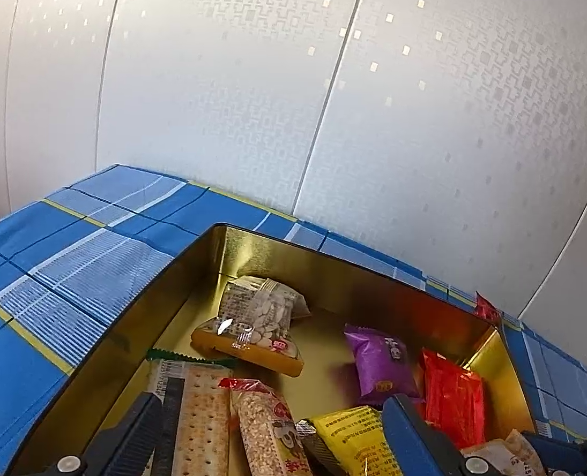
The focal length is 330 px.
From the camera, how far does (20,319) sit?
0.590 ft

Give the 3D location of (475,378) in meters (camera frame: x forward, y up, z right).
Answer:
(0.240, -0.114, 0.163)

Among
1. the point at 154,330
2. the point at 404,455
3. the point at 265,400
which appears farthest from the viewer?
the point at 154,330

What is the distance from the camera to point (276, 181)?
0.47m

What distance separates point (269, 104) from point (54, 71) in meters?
0.47

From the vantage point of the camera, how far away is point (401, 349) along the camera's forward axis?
0.23 metres

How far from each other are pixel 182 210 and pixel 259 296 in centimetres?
20.4

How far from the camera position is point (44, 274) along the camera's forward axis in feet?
0.75

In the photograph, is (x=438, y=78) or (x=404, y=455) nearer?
(x=404, y=455)

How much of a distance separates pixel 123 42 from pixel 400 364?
59.5 centimetres

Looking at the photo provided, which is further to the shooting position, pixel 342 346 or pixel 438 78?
pixel 438 78

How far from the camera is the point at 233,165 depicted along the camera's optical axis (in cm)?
47.2

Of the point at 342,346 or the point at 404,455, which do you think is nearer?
the point at 404,455

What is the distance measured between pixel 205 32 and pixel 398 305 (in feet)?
1.43

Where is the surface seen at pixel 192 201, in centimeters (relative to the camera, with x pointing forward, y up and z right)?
(41.3, 5.0, -12.8)

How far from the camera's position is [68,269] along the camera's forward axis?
244 mm

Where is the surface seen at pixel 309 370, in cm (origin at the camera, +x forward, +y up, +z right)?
(22.4, -9.4, 1.2)

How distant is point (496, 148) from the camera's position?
361 mm

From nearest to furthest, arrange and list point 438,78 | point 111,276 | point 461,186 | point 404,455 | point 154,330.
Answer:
point 404,455
point 154,330
point 111,276
point 438,78
point 461,186

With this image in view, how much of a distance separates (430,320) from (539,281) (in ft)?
0.92

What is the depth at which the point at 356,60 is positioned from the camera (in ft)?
1.23

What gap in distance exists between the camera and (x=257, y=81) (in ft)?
1.36

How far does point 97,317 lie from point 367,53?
1.340 feet
